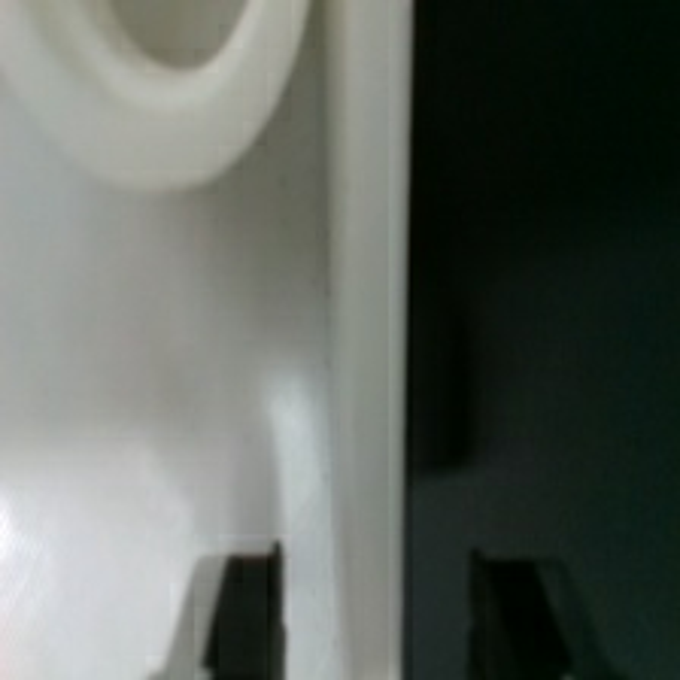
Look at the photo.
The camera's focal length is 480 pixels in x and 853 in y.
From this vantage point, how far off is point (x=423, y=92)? 80 mm
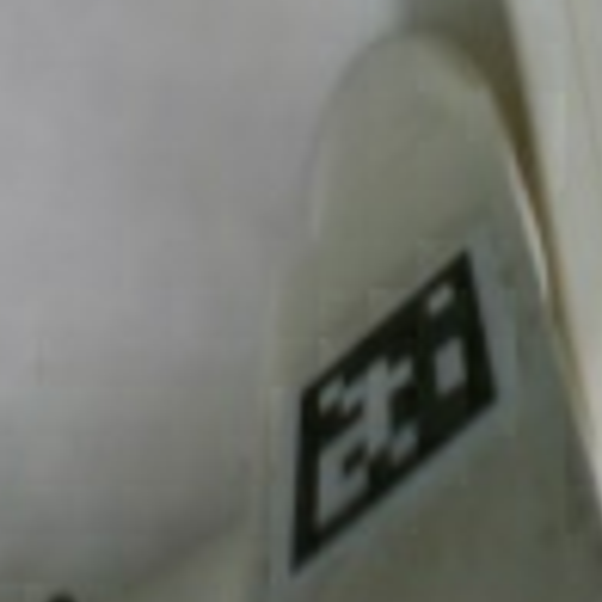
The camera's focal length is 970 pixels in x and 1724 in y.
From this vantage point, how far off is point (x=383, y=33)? 146 mm
